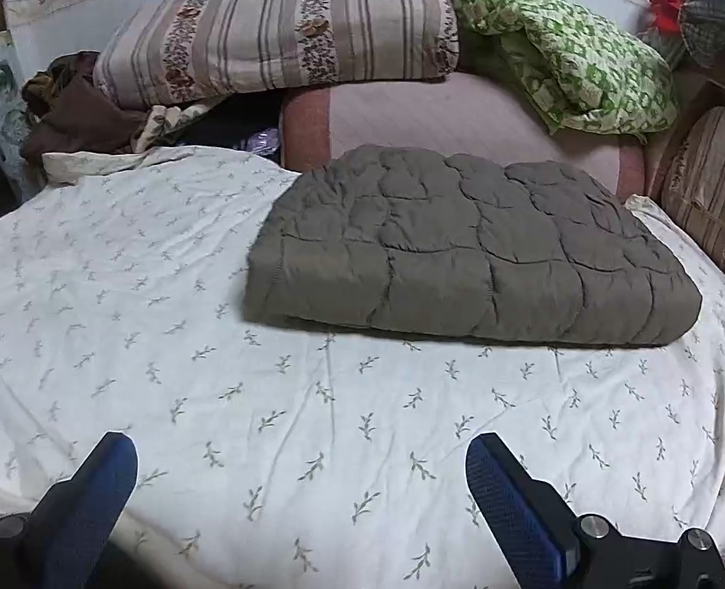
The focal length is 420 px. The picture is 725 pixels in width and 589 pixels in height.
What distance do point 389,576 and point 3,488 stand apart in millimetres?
307

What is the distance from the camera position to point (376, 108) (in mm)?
765

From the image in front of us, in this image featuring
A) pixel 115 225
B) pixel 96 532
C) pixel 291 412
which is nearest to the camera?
pixel 96 532

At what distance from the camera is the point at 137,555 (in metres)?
0.21

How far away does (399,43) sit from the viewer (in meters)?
0.70

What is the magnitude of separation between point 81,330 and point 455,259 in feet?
1.26

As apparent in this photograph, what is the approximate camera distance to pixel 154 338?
1.233 ft

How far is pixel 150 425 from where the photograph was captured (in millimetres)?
292

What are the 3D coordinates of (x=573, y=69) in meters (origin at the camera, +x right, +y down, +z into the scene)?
(0.394, -0.405, 0.620)

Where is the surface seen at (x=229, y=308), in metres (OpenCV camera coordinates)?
(-0.141, 0.014, 0.433)

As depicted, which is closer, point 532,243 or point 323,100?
point 532,243

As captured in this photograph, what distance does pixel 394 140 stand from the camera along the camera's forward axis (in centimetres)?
77.5

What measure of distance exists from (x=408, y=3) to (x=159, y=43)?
501 mm

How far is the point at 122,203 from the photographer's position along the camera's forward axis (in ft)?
2.13

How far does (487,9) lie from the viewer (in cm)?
71.2

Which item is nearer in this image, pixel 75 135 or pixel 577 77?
pixel 577 77

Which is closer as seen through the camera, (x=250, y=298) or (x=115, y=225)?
(x=250, y=298)

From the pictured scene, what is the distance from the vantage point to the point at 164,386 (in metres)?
0.33

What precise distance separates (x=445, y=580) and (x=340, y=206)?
1.178 ft

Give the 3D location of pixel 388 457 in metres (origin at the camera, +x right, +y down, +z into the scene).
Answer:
(0.022, 0.120, 0.296)

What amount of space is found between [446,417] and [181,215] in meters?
0.51

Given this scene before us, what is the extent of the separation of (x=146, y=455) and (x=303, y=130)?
0.69 m

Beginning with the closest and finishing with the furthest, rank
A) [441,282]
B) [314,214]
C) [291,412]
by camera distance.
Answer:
[291,412]
[441,282]
[314,214]
